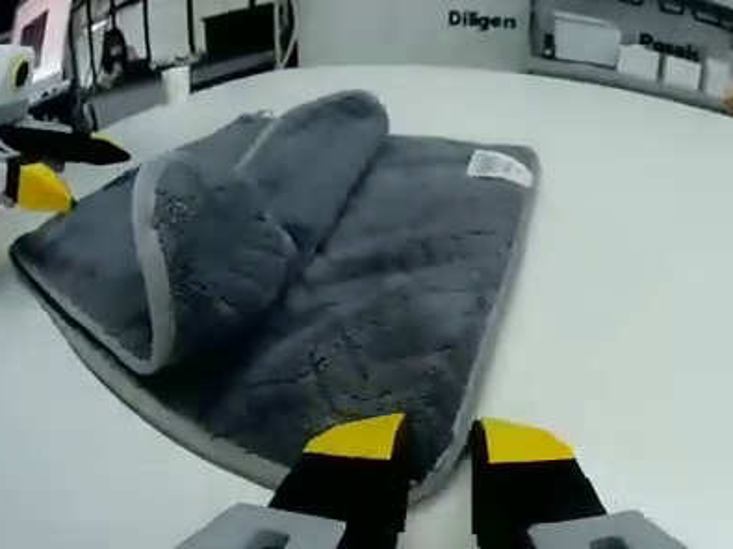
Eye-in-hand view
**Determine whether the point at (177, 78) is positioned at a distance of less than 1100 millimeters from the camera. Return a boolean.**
true

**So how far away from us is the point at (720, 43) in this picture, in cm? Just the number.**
139.1

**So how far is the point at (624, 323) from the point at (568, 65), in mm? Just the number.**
2086

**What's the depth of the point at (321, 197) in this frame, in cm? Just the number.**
24.7

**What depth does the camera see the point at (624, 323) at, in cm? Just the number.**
15.0

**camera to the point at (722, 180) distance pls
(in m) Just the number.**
0.278

